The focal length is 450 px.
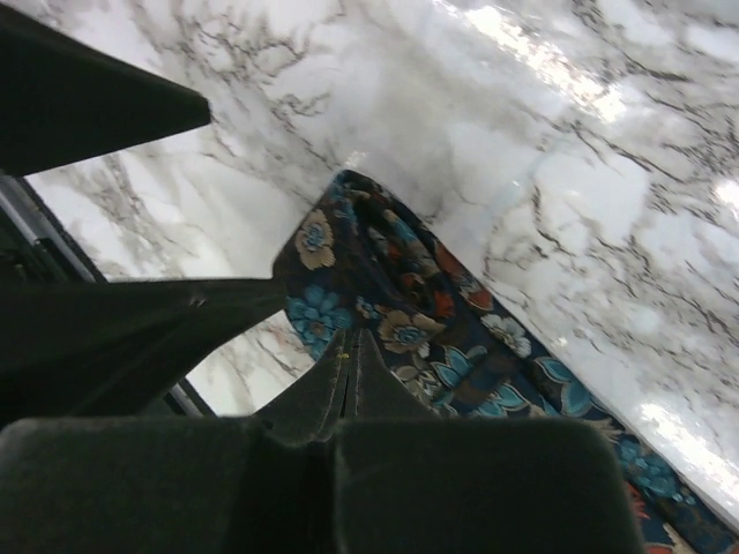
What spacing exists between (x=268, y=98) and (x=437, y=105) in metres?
0.093

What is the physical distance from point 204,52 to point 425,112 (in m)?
0.137

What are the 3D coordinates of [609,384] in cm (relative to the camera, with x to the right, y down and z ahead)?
(9.7, 4.3, 18.4)

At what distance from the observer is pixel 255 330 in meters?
0.275

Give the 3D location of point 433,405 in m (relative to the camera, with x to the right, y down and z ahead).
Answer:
(0.028, 0.057, 0.205)

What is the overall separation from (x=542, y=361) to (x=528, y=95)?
0.108 metres

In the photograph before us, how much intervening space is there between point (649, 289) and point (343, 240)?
11.8 centimetres

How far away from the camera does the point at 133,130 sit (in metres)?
0.169

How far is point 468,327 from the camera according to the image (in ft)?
0.649

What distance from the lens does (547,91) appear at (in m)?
0.172

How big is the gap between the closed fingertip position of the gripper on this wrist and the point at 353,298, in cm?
2.8

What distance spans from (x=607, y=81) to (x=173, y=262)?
0.861 ft

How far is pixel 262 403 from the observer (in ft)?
0.940

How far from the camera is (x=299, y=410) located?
8.2 cm

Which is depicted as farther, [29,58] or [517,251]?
[517,251]

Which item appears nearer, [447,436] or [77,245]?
[447,436]

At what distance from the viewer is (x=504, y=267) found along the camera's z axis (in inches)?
7.67

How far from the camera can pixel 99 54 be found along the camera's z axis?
0.145m

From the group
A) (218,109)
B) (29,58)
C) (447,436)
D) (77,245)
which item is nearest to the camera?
(447,436)

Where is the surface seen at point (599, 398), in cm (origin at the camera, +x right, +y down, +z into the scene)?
(9.4, 5.0, 18.7)

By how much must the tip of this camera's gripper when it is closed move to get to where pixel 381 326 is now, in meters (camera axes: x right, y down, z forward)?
(0.009, -0.002, 0.022)

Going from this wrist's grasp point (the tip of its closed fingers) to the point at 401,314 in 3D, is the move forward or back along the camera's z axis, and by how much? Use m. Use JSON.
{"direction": "forward", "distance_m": 0.019}

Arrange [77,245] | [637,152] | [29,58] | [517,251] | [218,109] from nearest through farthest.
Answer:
[29,58] < [637,152] < [517,251] < [218,109] < [77,245]

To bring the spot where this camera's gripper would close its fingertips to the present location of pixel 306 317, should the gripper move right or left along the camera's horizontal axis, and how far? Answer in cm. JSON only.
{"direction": "left", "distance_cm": 2.1}

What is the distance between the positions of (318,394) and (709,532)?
178 millimetres

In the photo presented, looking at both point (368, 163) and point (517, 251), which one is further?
point (368, 163)

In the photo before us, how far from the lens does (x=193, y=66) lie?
25.4 cm
